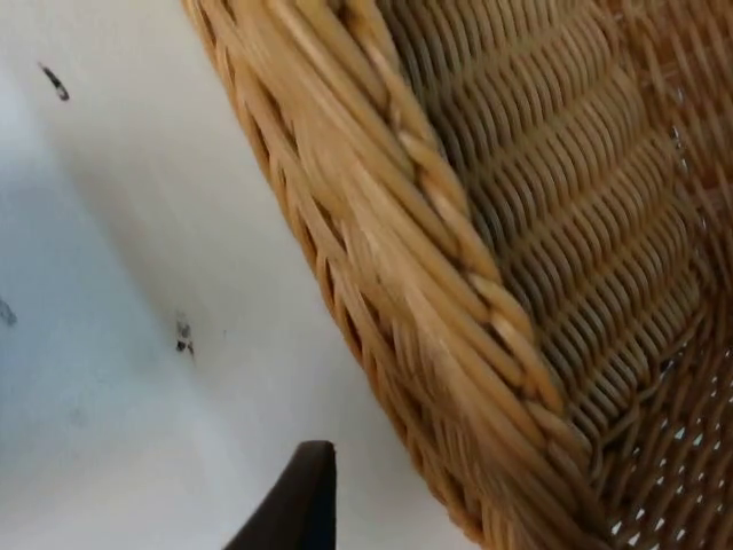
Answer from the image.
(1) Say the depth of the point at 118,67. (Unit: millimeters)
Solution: About 148 mm
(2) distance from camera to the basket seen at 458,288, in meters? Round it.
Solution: About 0.11 m
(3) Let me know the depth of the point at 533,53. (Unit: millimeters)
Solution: About 219 mm
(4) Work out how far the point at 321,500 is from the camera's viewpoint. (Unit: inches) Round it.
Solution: About 4 in
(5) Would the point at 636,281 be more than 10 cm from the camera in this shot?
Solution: Yep
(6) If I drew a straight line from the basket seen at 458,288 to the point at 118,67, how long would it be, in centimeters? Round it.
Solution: About 9 cm
